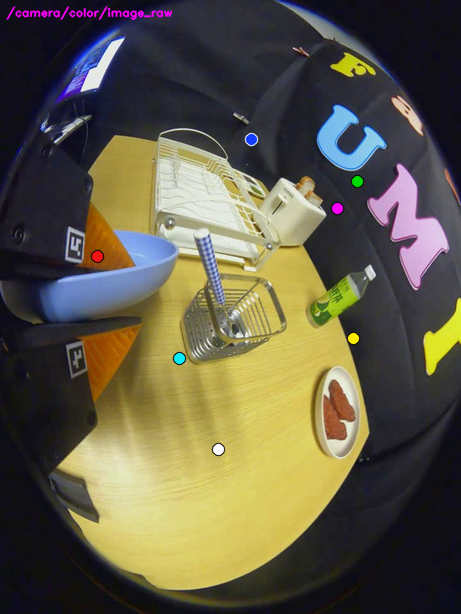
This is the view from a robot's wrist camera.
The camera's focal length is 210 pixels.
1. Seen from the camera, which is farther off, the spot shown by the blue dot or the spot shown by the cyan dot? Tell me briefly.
The spot shown by the blue dot, I'd say.
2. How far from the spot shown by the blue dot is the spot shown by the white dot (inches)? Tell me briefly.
Straight line: 50.9 in.
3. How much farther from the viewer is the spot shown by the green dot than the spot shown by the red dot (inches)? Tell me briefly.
16.4 in.
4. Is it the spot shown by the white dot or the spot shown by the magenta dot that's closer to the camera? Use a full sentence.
The closer one is the spot shown by the white dot.
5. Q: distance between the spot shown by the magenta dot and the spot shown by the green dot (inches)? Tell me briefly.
~6.1 in
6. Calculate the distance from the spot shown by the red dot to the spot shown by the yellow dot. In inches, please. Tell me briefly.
Roughly 30.0 in in a straight line.
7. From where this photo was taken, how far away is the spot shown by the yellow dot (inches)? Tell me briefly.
That's 23.1 in.
